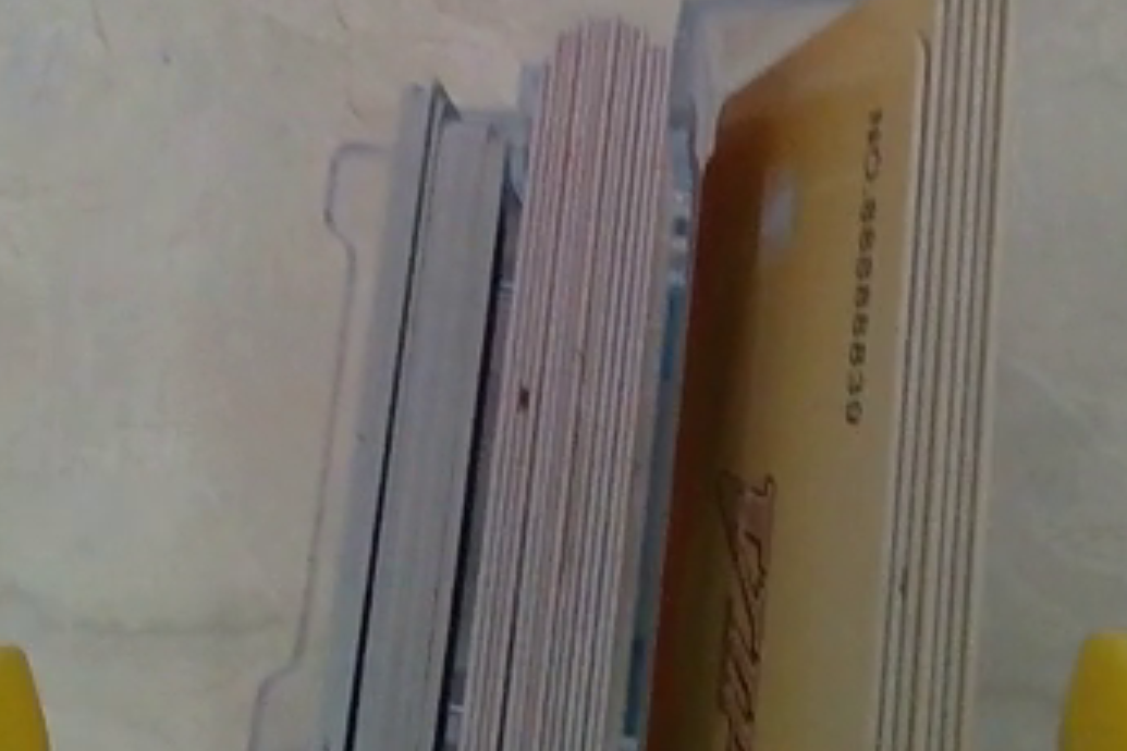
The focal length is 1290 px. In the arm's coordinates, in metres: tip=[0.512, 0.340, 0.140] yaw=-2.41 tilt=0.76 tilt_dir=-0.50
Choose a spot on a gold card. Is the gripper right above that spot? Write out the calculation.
Gold card: pixel (805, 520)
Spot straight below the gripper: (623, 681)
Gap right in the image ≈ 0.018 m
Gap up in the image ≈ 0.014 m
Image right, in the arm's axes = (cos(yaw), sin(yaw)) = (cos(-2.41), sin(-2.41)) = (-0.744, -0.668)
Image up, in the arm's axes = (-sin(yaw), cos(yaw)) = (0.668, -0.744)
Move = gap right × image right + gap up × image up = 0.018 × (-0.744, -0.668) + 0.014 × (0.668, -0.744) = (-0.004, -0.022) m
Goal = tip + move = (0.512, 0.340) + (-0.004, -0.022) = (0.508, 0.318) m
Length of the move = √((-0.004)² + (-0.022)²) = 0.022 m
Lined up (within 0.02 m)? 0.022 ≥ 0.02, so no
